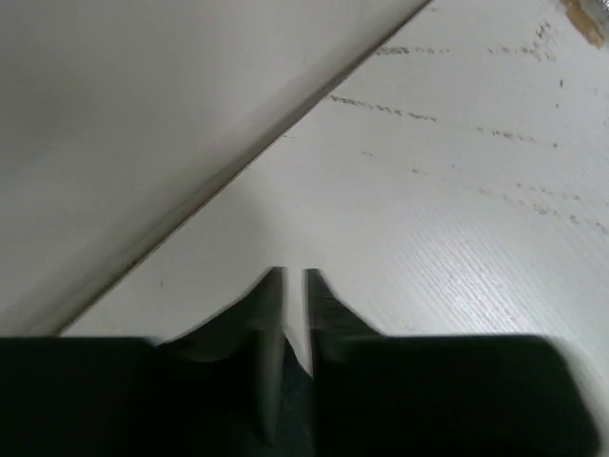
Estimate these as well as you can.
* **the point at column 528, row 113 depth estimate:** 0.189m.
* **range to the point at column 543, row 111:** 0.189m.
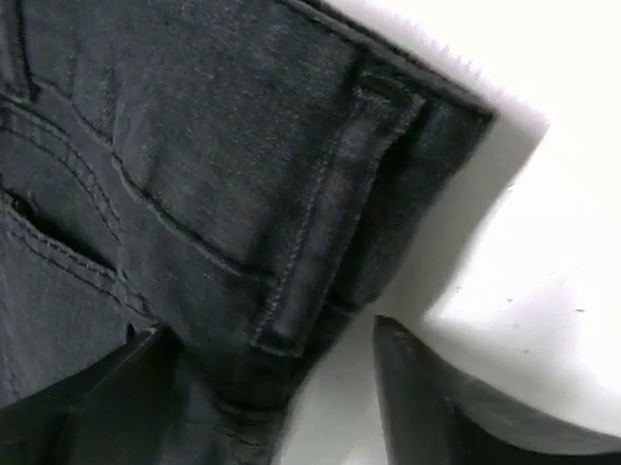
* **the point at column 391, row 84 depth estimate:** 0.118m.
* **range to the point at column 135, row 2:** 0.156m.
